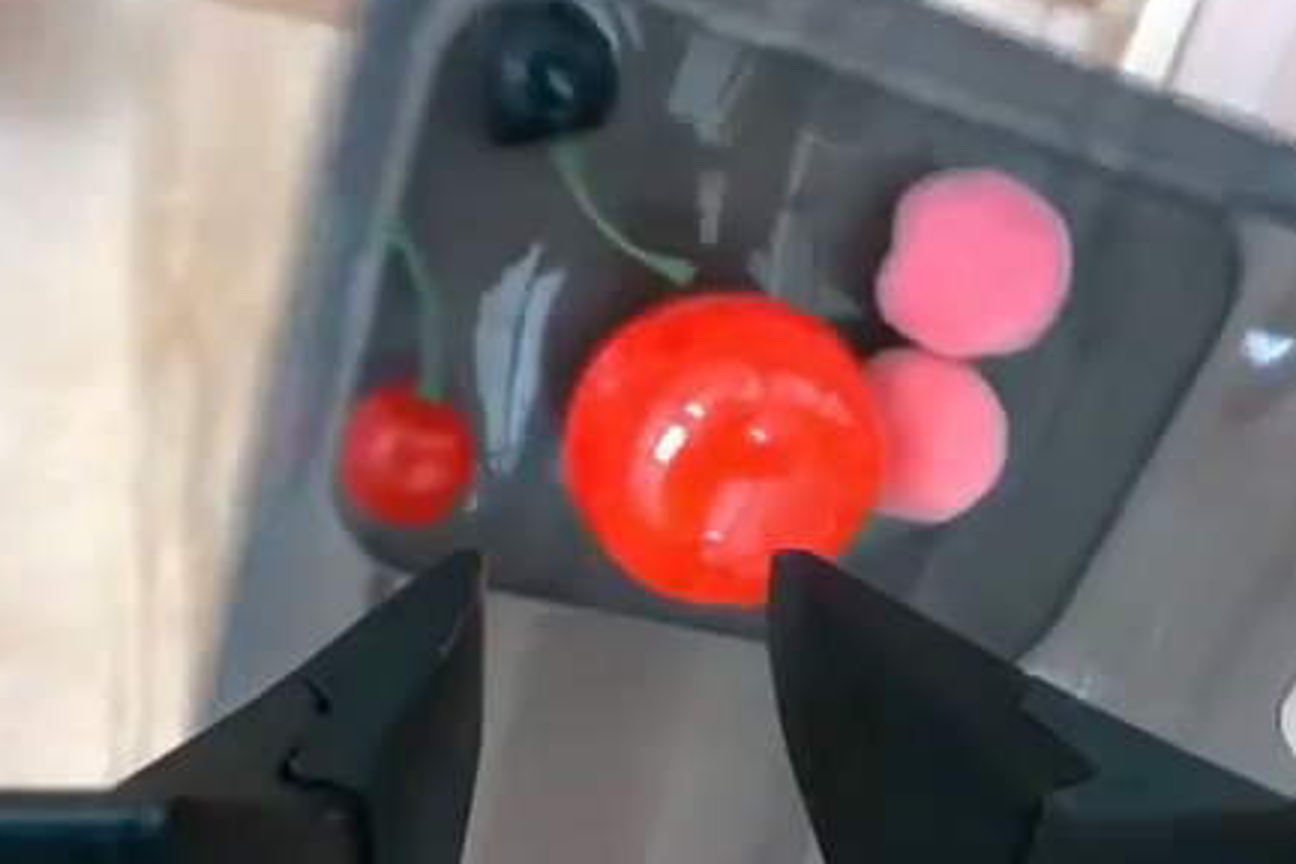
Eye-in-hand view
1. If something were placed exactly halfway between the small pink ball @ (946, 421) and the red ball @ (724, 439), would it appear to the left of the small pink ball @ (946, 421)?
Yes.
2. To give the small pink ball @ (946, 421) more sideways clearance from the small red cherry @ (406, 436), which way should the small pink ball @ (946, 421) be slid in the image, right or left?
Right.
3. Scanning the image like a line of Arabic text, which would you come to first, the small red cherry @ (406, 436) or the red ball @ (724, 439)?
The red ball.
